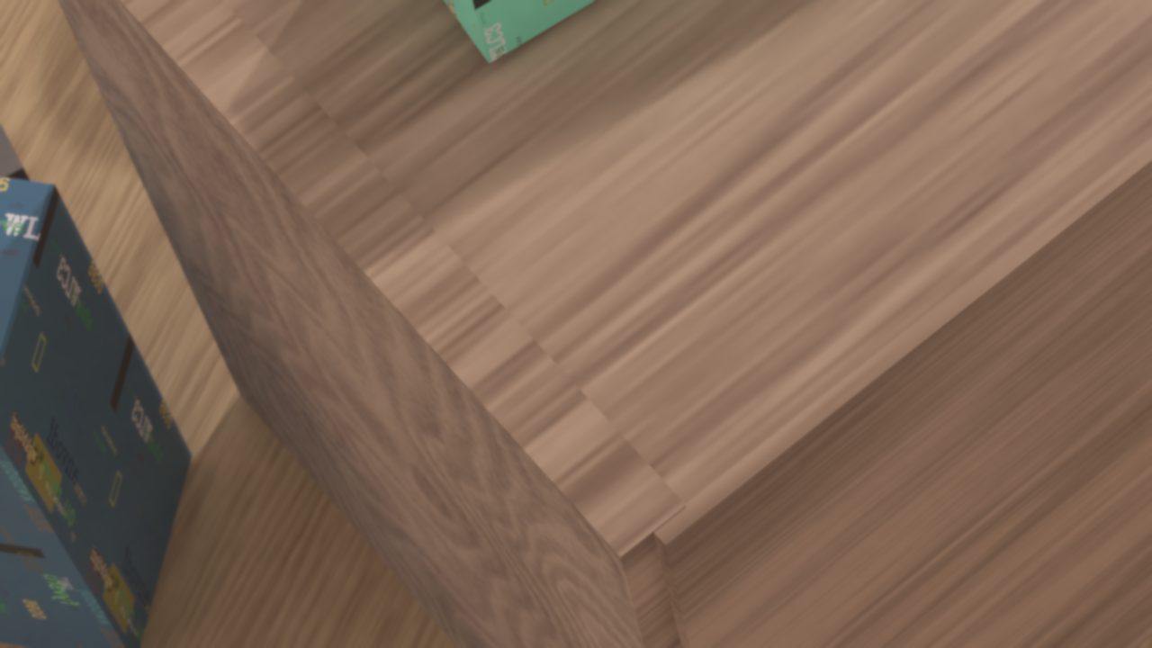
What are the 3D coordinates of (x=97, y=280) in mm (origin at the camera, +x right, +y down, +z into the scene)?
(-116, -11, 894)

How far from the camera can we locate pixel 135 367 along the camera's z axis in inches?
36.69

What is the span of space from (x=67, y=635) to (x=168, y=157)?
7.06 inches

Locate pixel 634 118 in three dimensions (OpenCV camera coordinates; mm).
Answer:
(11, -40, 720)

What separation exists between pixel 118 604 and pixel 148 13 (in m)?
0.243

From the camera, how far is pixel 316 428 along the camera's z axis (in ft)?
2.998

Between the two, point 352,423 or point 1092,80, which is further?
point 352,423

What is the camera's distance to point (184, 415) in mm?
997

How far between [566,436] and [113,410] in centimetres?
25.5

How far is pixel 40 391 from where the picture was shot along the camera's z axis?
86.4 cm

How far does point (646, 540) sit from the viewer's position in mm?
682

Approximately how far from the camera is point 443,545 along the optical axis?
2.824 feet

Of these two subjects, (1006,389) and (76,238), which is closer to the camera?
(1006,389)

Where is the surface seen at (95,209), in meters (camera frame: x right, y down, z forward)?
(-0.134, -0.032, 1.029)

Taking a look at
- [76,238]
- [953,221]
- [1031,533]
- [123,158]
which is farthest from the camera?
[123,158]

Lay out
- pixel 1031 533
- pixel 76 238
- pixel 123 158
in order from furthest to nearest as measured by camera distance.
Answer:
pixel 123 158 > pixel 76 238 > pixel 1031 533

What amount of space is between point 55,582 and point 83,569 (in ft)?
0.039

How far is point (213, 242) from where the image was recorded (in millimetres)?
855

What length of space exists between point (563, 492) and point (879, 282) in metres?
0.072

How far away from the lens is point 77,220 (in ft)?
3.373

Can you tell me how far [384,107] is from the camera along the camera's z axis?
2.388 feet

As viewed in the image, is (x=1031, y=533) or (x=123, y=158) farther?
(x=123, y=158)

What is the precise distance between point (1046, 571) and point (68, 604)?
25.2cm
